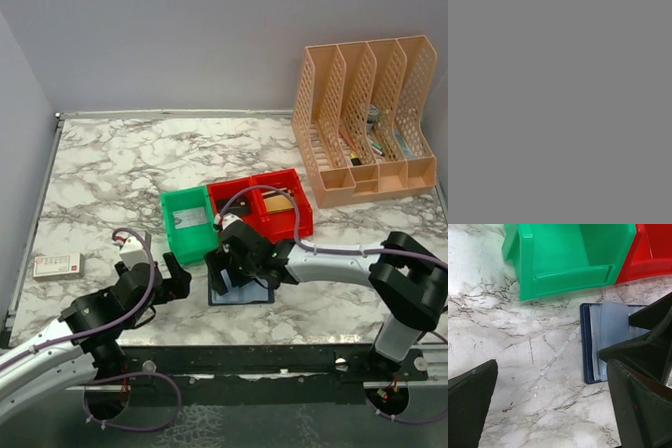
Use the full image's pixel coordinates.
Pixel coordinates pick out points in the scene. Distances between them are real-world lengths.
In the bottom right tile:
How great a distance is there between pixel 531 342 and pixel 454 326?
3.21 inches

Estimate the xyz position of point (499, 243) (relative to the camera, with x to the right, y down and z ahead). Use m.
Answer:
(-0.068, -0.102, 0.225)

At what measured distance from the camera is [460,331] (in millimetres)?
205

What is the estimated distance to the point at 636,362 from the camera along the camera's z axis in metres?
0.20

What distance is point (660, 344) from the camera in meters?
0.17

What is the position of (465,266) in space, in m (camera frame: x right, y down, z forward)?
(-0.098, -0.072, 0.210)

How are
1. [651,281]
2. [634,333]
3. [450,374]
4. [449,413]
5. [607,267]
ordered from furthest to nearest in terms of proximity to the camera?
[651,281] > [634,333] > [607,267] > [450,374] > [449,413]

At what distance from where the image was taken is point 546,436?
235 millimetres

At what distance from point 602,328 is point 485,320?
5.75 inches

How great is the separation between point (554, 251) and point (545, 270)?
28 mm

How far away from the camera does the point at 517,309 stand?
0.753 ft

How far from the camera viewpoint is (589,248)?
0.26 m

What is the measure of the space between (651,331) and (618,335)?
0.342 ft

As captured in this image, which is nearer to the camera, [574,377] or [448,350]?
[448,350]

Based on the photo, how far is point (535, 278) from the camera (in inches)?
7.56

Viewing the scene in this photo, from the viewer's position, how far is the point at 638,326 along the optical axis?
0.922 feet

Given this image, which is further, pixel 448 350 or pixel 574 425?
pixel 574 425
